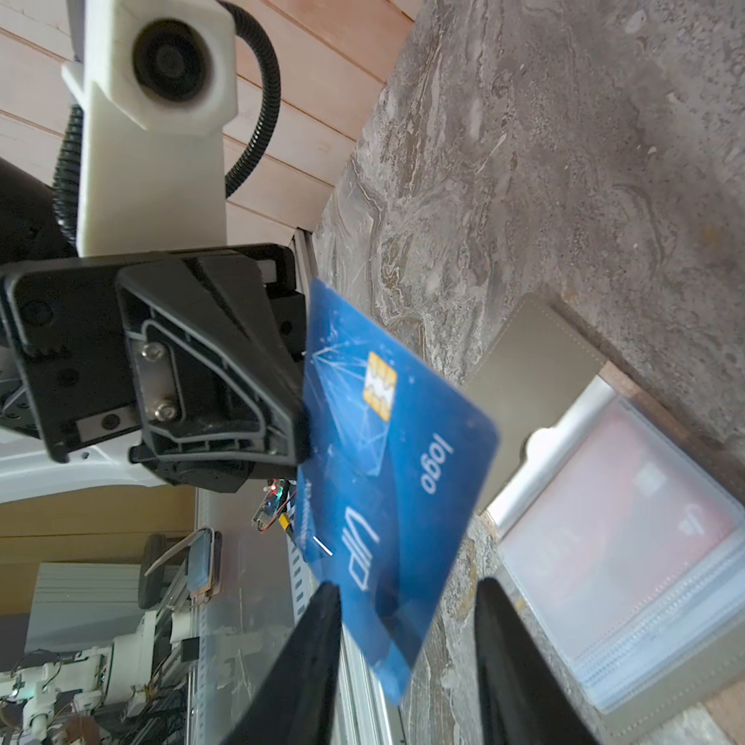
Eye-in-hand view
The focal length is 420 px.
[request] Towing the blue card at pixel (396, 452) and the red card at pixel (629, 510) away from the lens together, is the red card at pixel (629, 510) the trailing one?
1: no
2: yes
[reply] 1
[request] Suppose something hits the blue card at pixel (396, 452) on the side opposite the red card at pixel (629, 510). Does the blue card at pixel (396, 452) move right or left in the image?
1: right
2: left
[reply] 1
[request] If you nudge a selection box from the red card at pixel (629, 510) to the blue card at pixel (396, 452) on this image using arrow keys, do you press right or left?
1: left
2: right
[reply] 1
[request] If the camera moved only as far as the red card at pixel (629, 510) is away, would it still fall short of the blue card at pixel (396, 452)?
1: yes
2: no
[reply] 2
